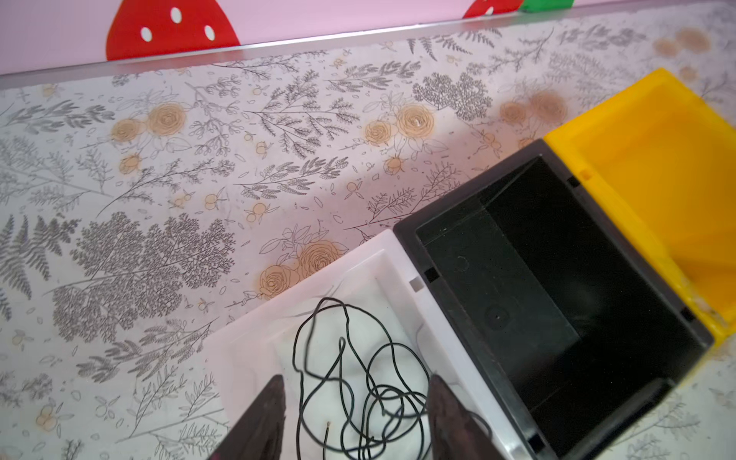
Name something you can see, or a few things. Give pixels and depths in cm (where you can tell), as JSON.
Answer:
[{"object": "white plastic bin", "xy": [318, 274], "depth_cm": 14.9}, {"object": "thin black wire", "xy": [378, 392]}]

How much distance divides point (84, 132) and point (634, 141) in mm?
525

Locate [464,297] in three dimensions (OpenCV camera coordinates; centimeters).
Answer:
(9.1, 4.5, 21.8)

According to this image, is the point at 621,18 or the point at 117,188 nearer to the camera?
the point at 117,188

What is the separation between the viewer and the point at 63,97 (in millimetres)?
275

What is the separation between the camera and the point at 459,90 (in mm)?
282

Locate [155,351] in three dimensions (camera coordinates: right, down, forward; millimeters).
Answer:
(-164, 83, 209)

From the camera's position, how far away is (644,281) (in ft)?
0.491

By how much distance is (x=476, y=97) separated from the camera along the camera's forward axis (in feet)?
0.919

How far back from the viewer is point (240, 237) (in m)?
0.235

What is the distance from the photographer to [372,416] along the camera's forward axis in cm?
19.4

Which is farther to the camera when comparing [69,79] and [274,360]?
[69,79]

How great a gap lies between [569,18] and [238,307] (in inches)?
18.97

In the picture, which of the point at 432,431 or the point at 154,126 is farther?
the point at 154,126

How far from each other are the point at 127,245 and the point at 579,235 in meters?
0.363

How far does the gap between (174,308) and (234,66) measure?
0.247 meters

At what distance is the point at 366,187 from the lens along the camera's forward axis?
0.249 metres

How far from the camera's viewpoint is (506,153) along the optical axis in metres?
0.260
